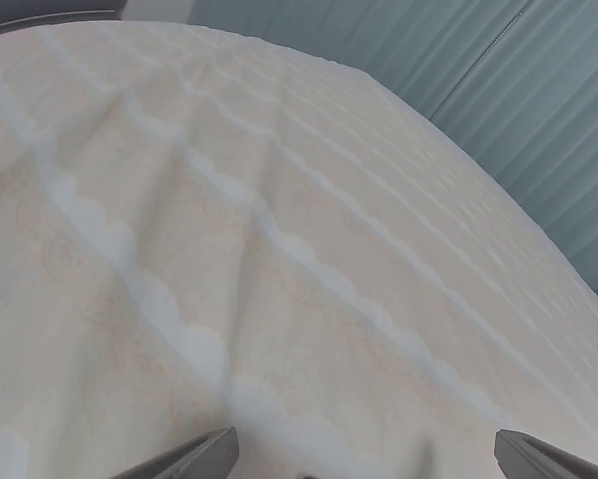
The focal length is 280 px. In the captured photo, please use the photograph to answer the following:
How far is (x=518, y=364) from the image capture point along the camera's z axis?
0.552 ft

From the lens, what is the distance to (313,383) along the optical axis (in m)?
0.103

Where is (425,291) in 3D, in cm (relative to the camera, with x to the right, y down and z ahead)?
(8.7, 3.4, 17.9)

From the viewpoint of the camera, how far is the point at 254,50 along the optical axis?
473 millimetres

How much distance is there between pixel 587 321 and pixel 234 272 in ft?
2.379

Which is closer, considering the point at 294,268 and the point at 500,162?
the point at 294,268

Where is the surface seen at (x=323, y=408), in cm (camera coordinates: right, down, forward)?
(0.7, 6.5, 9.6)

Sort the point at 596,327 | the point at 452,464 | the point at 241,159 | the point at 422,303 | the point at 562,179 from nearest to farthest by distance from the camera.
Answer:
the point at 452,464, the point at 422,303, the point at 241,159, the point at 596,327, the point at 562,179

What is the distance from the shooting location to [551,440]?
0.120 m

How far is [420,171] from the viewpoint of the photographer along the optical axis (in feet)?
1.238

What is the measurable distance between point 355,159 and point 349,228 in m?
0.123

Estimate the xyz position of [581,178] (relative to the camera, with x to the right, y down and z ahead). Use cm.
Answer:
(129.0, -37.8, 92.2)

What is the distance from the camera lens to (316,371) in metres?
0.107

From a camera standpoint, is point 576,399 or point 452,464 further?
point 576,399

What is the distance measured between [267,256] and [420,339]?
9.8 centimetres

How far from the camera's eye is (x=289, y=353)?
10.9 centimetres

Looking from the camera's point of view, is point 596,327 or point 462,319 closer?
point 462,319

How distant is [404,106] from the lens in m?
0.849

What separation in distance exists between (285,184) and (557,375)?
316mm

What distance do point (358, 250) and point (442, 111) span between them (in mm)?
1365

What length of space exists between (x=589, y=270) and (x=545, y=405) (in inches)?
63.11

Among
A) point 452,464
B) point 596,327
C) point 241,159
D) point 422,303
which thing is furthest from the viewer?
point 596,327

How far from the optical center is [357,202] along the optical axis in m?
0.223
